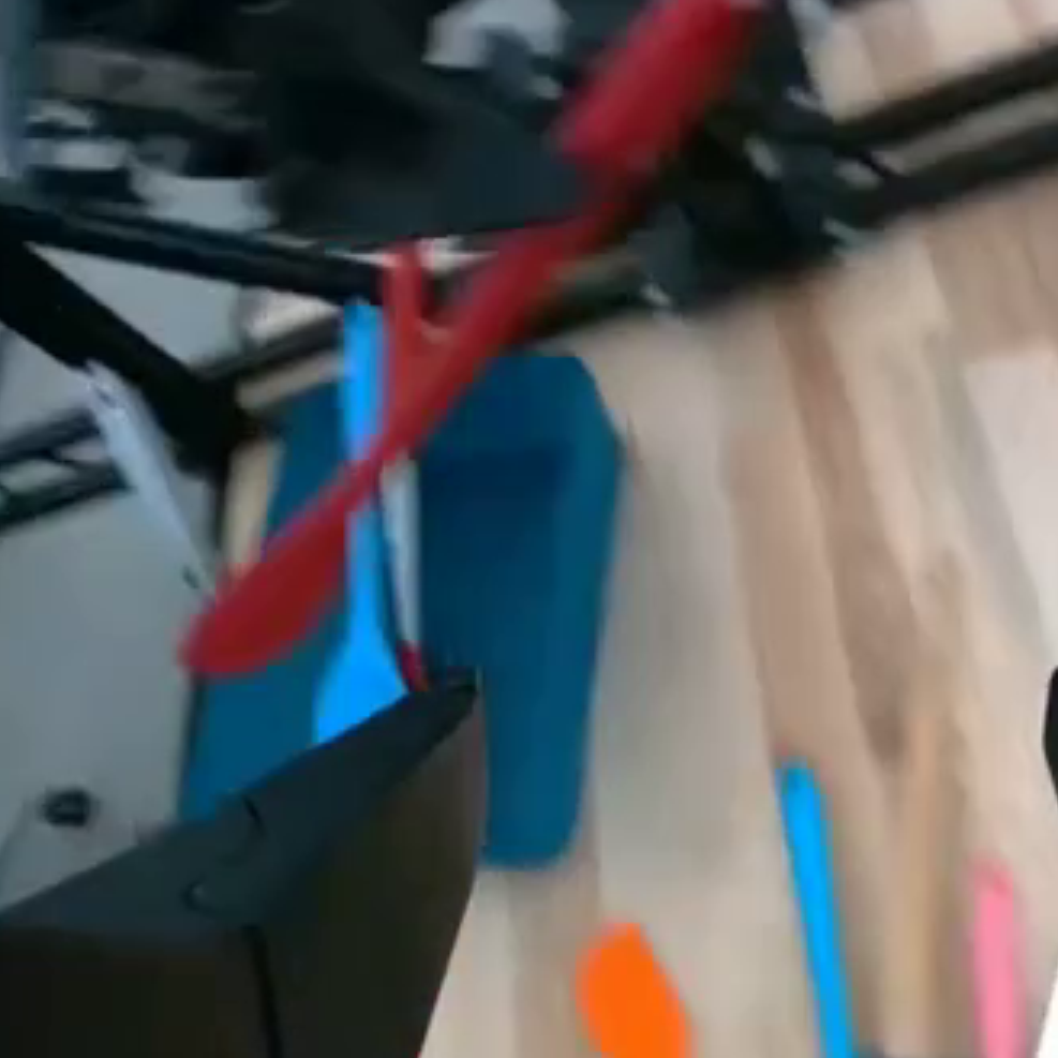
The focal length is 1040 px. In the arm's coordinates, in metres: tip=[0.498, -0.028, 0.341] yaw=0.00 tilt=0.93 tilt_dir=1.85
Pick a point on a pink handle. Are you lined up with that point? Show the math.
Pink handle: at (995, 953)
Where the gripper would land if lowered vertically: (1023, 1002)
Error right in the picture ≈ -0.008 m
Error up in the picture ≈ 0.017 m
Picture right, in the arm's axes = (cos(yaw), sin(yaw)) = (cos(0.00), sin(0.00)) = (1.000, 0.000)
Picture up, in the arm's axes = (-sin(yaw), cos(yaw)) = (0.000, 1.000)
Move = error right * picture right + error up * picture up = -0.008 * (1.000, 0.000) + 0.017 * (0.000, 1.000) = (-0.008, 0.017) m
New position = tip + move = (0.498, -0.028) + (-0.008, 0.017) = (0.490, -0.011) m
Length of the move = sqrt((-0.008)^2 + 0.017^2) = 0.019 m
Lined up (within 0.02 m)? 0.019 < 0.02, so yes
